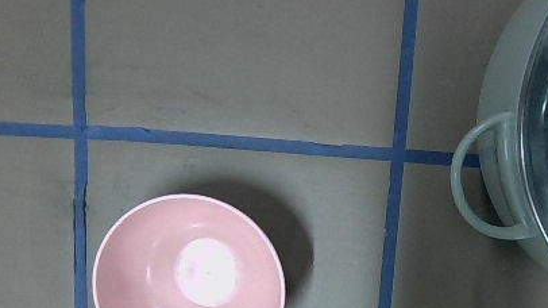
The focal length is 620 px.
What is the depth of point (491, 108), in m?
0.403
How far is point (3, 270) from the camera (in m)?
0.490
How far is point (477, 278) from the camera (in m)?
0.485
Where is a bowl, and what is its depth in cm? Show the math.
Location: (188, 272)
Endpoints: (92, 287), (284, 287)
Size in the image = 284 − 92 = 192 px
True size ≈ 13.4 cm
Depth = focal length × true size ÷ size in the image = 620 × 13.4 ÷ 192 = 43.3 cm
